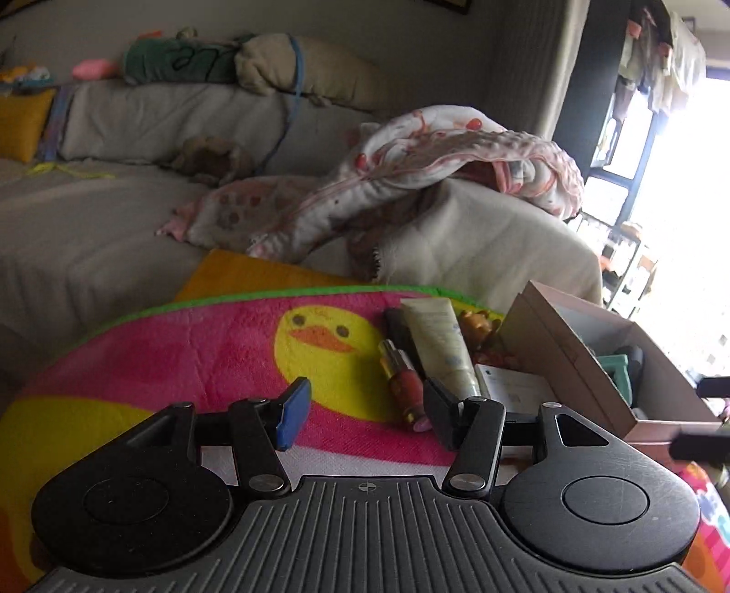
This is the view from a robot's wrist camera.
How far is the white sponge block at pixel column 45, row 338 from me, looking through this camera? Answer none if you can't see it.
none

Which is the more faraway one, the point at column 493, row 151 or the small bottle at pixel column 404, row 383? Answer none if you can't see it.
the point at column 493, row 151

